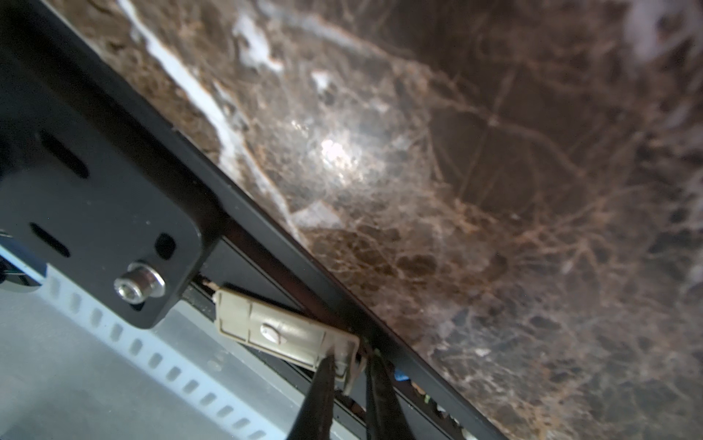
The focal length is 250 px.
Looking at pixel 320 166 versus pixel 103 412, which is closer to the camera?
pixel 320 166

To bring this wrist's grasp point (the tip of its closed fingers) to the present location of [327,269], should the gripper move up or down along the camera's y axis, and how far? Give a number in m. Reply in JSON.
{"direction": "up", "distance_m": 0.038}

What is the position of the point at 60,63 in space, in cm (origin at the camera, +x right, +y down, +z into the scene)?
(-7.8, -4.2, 6.7)

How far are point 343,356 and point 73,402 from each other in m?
0.227

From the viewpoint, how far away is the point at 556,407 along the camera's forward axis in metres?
0.085

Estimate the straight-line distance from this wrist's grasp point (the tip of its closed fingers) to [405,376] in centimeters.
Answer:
2.6

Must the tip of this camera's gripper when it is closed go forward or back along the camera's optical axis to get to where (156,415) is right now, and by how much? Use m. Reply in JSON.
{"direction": "forward", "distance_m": 0.060}

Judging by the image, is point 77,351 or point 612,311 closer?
point 612,311

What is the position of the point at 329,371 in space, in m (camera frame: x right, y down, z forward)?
(-0.006, 0.044, 0.081)

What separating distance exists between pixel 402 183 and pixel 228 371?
0.113m

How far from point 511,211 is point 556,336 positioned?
42 mm

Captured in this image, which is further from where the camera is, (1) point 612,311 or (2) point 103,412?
(2) point 103,412

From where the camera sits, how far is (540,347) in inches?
2.99

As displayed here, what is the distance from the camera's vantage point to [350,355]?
0.091 metres

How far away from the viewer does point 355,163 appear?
0.210 feet

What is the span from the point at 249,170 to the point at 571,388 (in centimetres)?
12.1

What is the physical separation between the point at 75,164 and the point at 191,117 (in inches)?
1.55

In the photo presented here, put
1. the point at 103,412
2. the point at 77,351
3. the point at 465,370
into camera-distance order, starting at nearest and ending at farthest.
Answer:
the point at 465,370, the point at 77,351, the point at 103,412

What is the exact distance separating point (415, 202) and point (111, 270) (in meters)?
0.106

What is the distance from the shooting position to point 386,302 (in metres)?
0.081

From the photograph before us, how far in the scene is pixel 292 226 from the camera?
0.077 metres

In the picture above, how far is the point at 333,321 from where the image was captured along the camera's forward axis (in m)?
0.092

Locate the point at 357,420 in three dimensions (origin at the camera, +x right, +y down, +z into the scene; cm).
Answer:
(0.4, 8.4, 11.5)

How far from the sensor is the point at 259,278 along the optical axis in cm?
8.9

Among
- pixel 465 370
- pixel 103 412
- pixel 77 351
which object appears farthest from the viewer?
pixel 103 412

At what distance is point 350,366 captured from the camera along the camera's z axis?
0.302 ft

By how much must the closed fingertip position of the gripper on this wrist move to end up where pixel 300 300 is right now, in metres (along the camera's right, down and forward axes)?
(-0.017, -0.026, -0.004)
